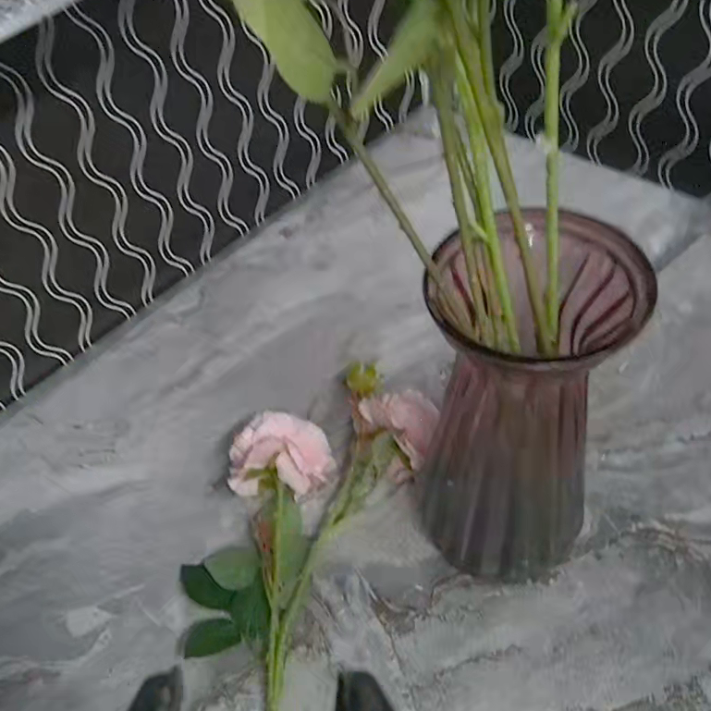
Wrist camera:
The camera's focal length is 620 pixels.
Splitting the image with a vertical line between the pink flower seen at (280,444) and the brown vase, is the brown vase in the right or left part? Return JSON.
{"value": "right"}
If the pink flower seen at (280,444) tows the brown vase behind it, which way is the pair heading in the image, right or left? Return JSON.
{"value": "left"}
